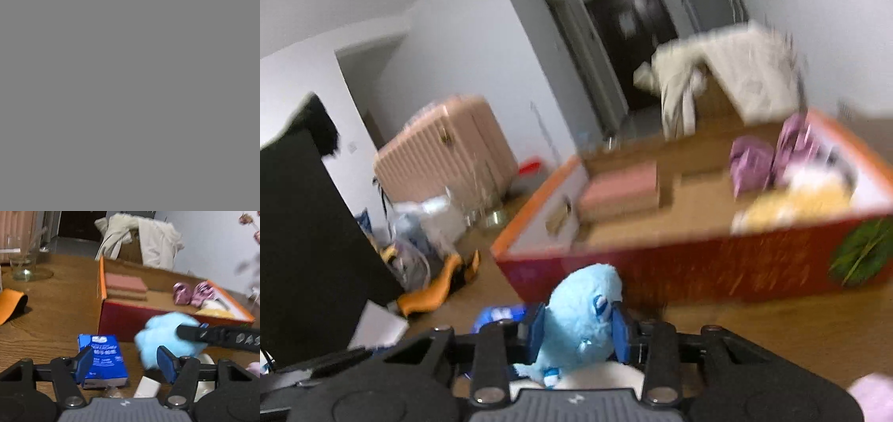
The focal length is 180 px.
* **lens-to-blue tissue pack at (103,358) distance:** 207 mm
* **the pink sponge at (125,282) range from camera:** 397 mm
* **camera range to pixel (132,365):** 241 mm
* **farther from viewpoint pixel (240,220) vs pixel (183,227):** pixel (183,227)
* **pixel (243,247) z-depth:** 932 mm
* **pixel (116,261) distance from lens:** 423 mm
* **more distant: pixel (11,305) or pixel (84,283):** pixel (84,283)
